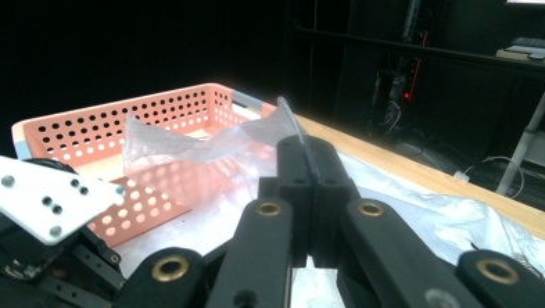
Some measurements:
[request] dist point [438, 206] to point [315, 300]?
A: 104 mm
B: 214 mm
C: 51 mm
[reply] B
[request] Any idea how far point [103, 264] is from point [379, 13]?
A: 2637 mm
B: 4154 mm
C: 1063 mm
D: 1674 mm
[reply] D
[request] Estimate depth: point [103, 264].
A: 319 mm
B: 112 mm
C: 225 mm
D: 159 mm
[reply] C
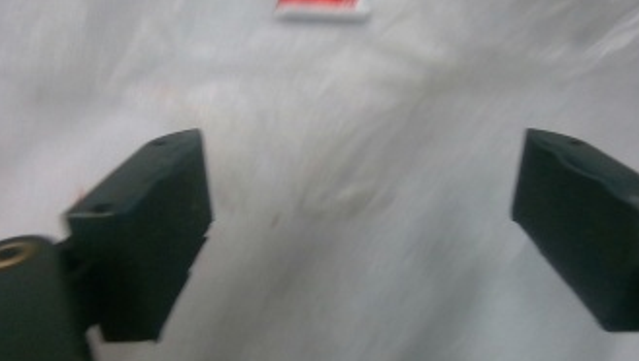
[request] dist point [467, 164] to point [282, 348]?
A: 51 mm
B: 75 mm
C: 111 mm
[reply] B
[request] Any idea how far point [558, 261] is from point [436, 220]?
A: 40 mm
B: 76 mm
[reply] A
[request] Estimate depth: point [298, 169].
A: 257 mm
B: 130 mm
C: 66 mm
[reply] B
